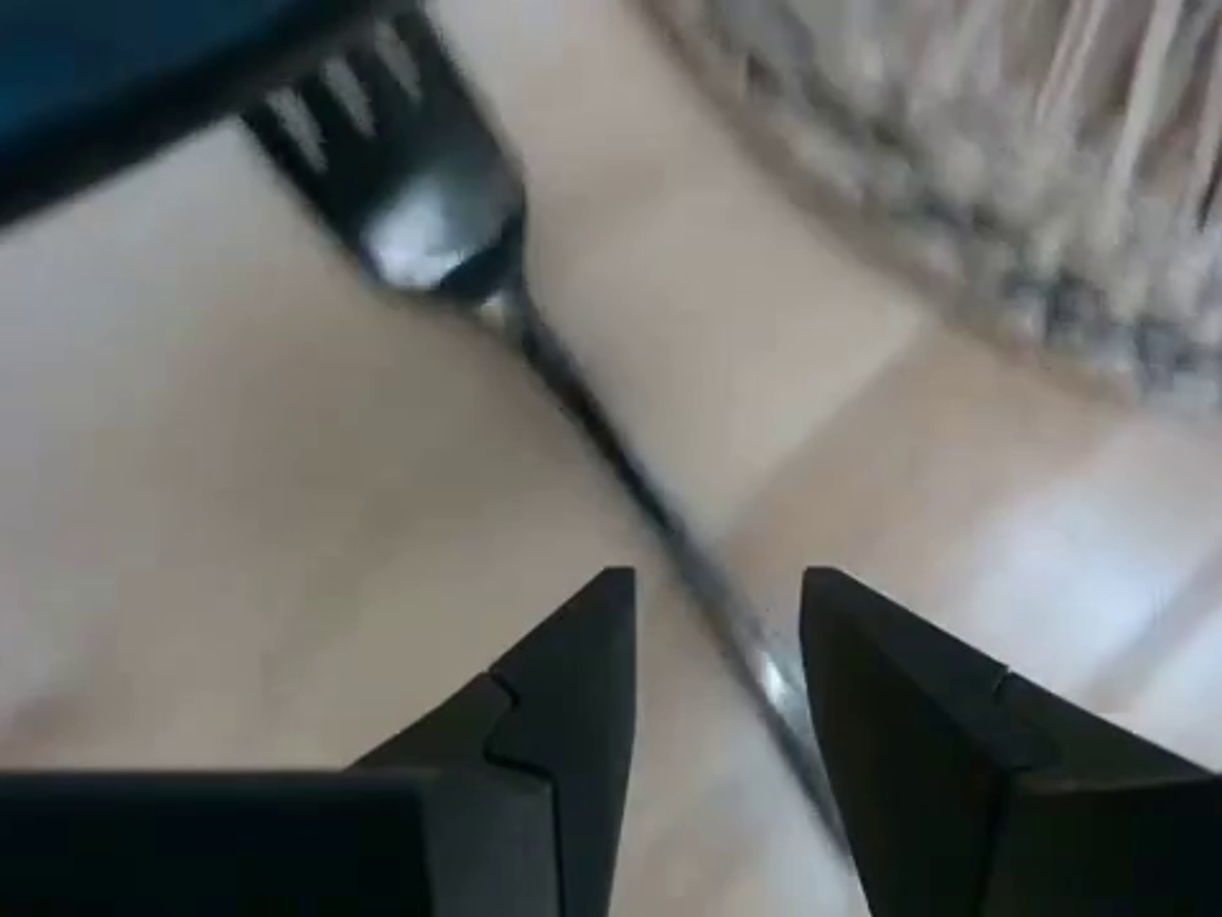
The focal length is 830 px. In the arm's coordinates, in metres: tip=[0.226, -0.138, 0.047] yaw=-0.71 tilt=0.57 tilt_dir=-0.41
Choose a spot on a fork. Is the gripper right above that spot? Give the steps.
Fork: pixel (421, 225)
Going straight down, the gripper lands at: (609, 551)
Offset right in the image ≈ -0.029 m
Offset up in the image ≈ 0.052 m
Image right, in the arm's axes = (cos(yaw), sin(yaw)) = (cos(-0.71), sin(-0.71)) = (0.758, -0.652)
Image up, in the arm's axes = (-sin(yaw), cos(yaw)) = (0.652, 0.758)
Move = offset right × image right + offset up × image up = -0.029 × (0.758, -0.652) + 0.052 × (0.652, 0.758) = (0.012, 0.058) m
Goal = tip + move = (0.226, -0.138) + (0.012, 0.058) = (0.238, -0.080) m
Distance to move = √(0.012² + 0.058²) = 0.059 m
Lined up (within 0.02 m)? 0.059 ≥ 0.02, so no
